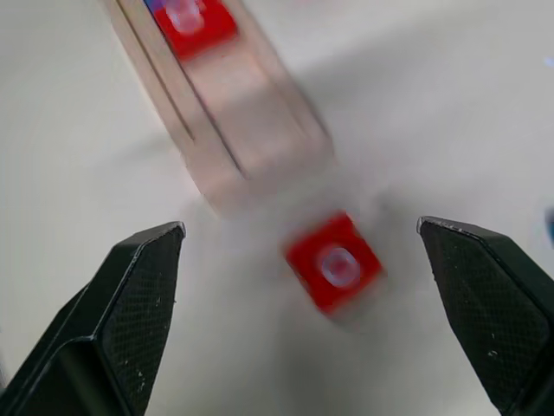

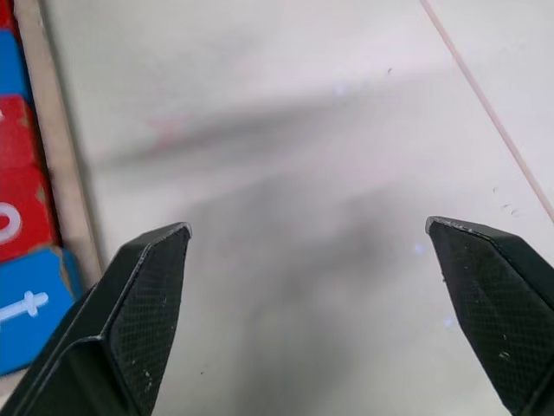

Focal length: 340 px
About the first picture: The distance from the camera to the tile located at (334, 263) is 14.2 cm.
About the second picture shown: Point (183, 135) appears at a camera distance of 16.4 cm.
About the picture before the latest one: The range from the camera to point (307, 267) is 14.2 cm.
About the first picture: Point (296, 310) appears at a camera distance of 13.8 cm.
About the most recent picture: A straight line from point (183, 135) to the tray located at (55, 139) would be 5.4 cm long.
